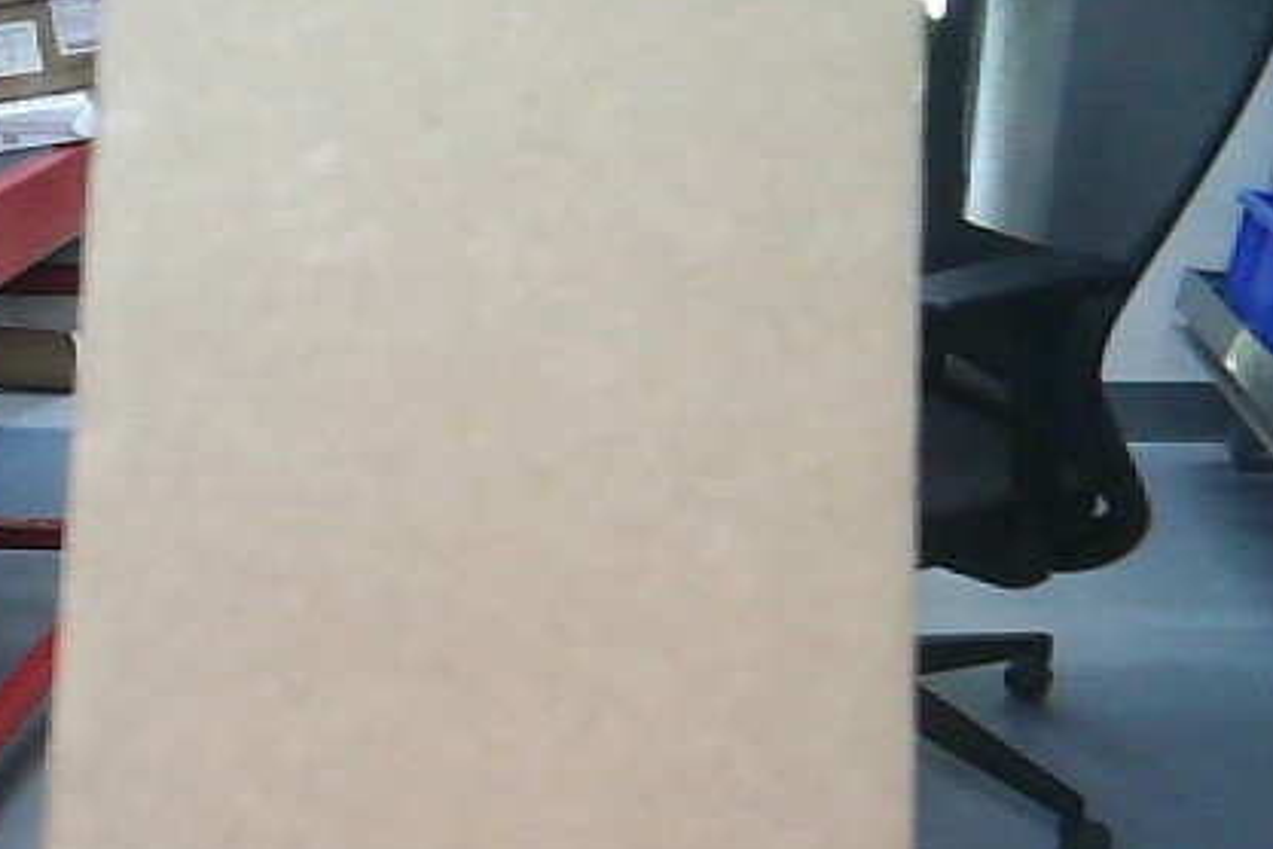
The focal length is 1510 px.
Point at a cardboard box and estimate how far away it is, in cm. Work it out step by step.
Pixel: (474, 700)
Opposite edges: (55, 691), (910, 701)
Span in the image = √((910 - 55)² + (701 - 691)²) = 855 px
Real span ≈ 4.6 cm
Depth = focal length × real span / span in the image = 1510 × 4.6 / 855 = 8.1 cm
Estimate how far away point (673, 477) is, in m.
0.08
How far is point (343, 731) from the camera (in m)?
0.08
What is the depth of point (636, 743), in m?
0.08
